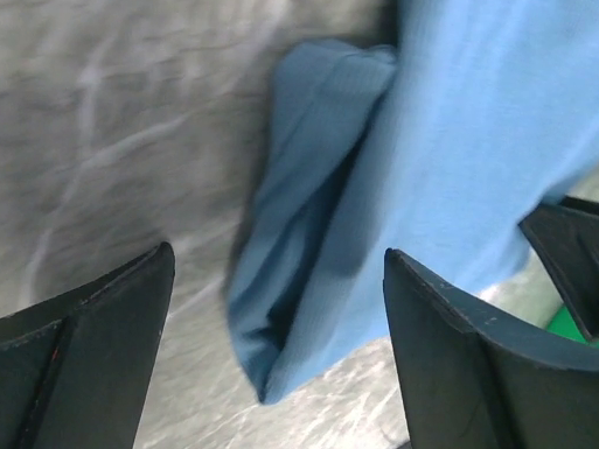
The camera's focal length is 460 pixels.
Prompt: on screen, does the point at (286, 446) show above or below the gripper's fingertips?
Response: below

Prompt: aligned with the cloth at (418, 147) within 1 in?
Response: no

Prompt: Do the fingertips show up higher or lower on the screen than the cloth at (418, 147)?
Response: lower

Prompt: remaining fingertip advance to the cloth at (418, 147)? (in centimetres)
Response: approximately 2.7 cm

